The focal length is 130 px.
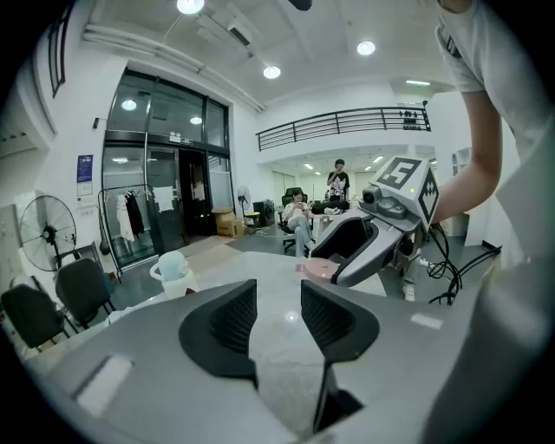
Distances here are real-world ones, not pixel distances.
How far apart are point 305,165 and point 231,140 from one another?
3262 mm

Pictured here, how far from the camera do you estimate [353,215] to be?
0.191m

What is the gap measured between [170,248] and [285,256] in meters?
3.219

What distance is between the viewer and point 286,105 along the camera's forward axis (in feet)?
13.344

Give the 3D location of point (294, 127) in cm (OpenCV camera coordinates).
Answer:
(53.6, -320.6, 408.4)

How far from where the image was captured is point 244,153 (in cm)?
432.9

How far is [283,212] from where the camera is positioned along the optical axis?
8.110ft

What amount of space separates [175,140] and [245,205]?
8.912ft

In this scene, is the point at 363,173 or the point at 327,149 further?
the point at 363,173

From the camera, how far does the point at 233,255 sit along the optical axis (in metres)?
2.334

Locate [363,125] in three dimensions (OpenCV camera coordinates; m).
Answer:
(2.626, -2.893, 3.133)

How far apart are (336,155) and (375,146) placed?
1427 millimetres

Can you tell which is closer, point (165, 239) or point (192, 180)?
point (165, 239)

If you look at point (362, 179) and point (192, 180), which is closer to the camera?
point (192, 180)

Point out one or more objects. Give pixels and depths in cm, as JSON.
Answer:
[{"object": "pink tape measure", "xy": [316, 269], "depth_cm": 15.5}]

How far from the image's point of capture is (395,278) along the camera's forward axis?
114.2cm

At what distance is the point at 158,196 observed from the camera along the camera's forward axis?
2.225 metres

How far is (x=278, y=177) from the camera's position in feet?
21.359
